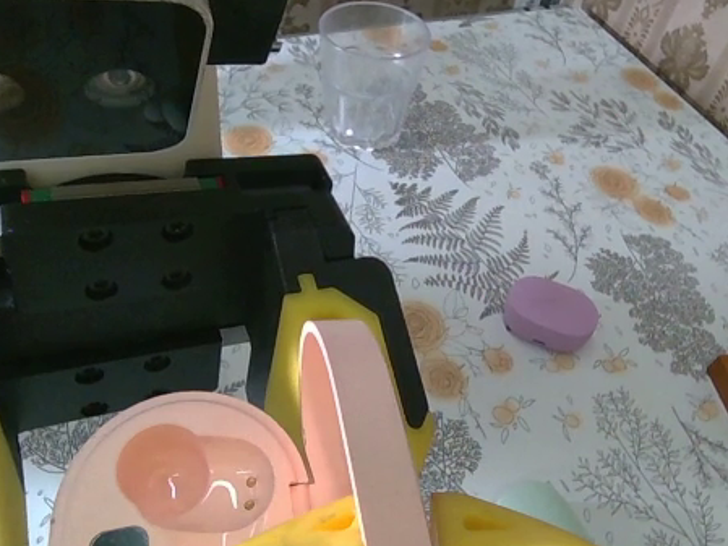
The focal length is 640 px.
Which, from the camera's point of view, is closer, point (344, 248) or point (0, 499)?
point (0, 499)

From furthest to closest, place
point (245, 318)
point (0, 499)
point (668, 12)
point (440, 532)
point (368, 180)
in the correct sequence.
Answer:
point (668, 12) → point (368, 180) → point (245, 318) → point (0, 499) → point (440, 532)

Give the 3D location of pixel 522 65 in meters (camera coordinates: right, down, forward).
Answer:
(0.161, -0.210, 0.635)

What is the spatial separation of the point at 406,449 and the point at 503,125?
52.5cm

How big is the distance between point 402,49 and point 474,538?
478 mm

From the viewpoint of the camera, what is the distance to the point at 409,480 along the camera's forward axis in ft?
0.25

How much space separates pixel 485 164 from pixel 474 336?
178 mm

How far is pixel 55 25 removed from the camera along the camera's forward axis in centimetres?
8.0

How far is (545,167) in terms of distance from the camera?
1.737 ft

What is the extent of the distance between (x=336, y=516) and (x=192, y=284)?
7.8cm

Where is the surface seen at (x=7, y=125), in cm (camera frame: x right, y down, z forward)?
(-5.0, -2.1, 9.2)

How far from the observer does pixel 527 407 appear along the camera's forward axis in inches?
14.90

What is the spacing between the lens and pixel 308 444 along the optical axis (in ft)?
0.37

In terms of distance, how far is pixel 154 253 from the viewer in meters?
0.14

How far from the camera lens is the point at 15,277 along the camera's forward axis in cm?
12.6

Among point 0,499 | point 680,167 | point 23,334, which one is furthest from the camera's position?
point 680,167

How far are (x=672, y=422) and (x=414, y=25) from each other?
0.34 meters

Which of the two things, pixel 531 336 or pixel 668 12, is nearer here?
pixel 531 336

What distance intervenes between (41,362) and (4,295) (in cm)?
1.9

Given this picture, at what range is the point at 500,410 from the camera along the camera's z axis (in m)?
0.38

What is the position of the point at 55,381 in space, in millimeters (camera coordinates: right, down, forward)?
(-67, 24, 142)

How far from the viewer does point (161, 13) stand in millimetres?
83

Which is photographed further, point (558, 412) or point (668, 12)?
point (668, 12)
